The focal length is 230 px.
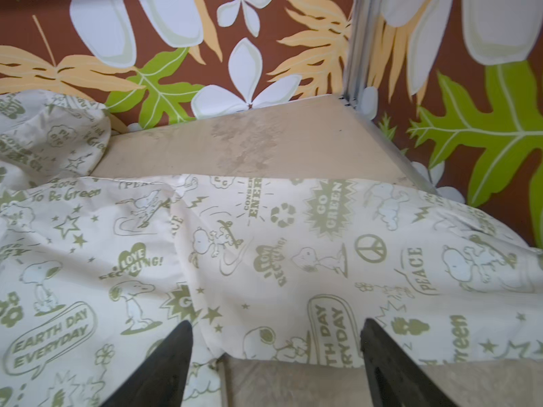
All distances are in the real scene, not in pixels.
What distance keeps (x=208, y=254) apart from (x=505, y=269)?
274 mm

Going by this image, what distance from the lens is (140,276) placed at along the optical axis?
0.224 m

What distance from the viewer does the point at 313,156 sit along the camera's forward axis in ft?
1.116

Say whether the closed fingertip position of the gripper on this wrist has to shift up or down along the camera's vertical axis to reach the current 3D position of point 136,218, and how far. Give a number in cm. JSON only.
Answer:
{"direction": "up", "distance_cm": 3.5}

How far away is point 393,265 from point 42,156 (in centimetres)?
43.1

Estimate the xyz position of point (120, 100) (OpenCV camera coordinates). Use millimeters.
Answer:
(-279, -179, 427)

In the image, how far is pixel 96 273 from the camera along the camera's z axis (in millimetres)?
220

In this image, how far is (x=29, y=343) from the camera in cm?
19.3

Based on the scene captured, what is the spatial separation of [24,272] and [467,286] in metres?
0.415

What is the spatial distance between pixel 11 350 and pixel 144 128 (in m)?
0.380

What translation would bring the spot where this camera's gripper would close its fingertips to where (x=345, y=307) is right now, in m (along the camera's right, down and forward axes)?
(0.057, 0.026, 0.084)

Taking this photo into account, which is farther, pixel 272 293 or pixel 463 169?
pixel 463 169

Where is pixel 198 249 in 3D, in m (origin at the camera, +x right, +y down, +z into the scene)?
(-0.077, 0.045, 0.244)

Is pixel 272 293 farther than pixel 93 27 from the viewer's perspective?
No

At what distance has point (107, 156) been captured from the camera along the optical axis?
38.3 cm

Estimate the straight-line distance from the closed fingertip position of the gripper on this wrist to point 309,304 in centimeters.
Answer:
10.1

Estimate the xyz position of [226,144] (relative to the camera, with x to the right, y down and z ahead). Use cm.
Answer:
(-7.4, -9.0, 37.7)

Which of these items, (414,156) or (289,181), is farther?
(414,156)

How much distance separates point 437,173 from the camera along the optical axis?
1.121ft

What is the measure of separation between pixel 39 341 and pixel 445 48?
51.5 cm

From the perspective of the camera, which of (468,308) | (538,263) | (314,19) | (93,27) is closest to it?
(468,308)

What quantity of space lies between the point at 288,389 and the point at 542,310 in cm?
19.2

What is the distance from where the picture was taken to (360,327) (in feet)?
0.567

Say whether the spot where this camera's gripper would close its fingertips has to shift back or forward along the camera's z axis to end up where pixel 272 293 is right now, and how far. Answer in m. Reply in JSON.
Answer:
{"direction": "forward", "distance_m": 0.102}

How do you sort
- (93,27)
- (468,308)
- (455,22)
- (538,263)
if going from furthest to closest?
(93,27) > (455,22) > (538,263) > (468,308)

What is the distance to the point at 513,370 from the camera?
0.163 meters

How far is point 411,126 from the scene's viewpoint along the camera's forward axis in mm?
374
